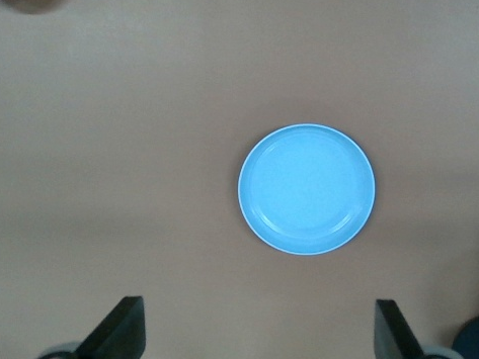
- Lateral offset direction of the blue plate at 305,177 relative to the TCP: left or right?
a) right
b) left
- a)
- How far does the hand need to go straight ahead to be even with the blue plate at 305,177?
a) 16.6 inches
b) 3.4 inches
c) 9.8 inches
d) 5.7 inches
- a)
